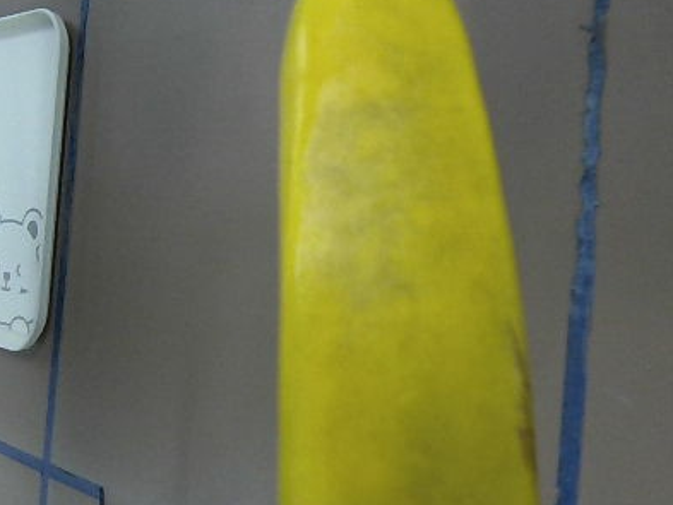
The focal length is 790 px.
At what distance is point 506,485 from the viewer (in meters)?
0.117

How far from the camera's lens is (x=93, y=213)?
22.58 inches

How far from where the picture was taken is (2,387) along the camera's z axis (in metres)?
0.644

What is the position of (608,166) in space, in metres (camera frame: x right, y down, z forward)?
(0.115, -0.036, 0.335)

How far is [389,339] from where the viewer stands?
11.8 cm

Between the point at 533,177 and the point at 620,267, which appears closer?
the point at 620,267

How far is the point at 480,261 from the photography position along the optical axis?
0.124m

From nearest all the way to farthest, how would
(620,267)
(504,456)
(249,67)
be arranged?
1. (504,456)
2. (620,267)
3. (249,67)

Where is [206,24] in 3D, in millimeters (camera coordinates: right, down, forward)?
(-83, -146, 500)

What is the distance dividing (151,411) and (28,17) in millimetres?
334

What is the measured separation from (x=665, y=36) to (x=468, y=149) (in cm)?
23.2

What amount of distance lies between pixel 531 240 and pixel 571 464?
0.320 ft

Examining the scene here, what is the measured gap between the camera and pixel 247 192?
18.59 inches

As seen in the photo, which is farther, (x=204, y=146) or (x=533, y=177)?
(x=204, y=146)

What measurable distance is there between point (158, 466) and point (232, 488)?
7.0cm

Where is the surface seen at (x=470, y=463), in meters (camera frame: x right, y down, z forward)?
(0.019, 0.030, 0.115)

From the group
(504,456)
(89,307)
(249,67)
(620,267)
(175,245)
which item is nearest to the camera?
(504,456)

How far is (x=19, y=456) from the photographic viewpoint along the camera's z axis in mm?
624

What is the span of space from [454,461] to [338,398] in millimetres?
19

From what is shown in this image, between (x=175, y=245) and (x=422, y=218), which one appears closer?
(x=422, y=218)

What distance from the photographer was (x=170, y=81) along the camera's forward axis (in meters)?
0.523

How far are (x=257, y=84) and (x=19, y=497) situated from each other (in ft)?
1.260

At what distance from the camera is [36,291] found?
600 mm
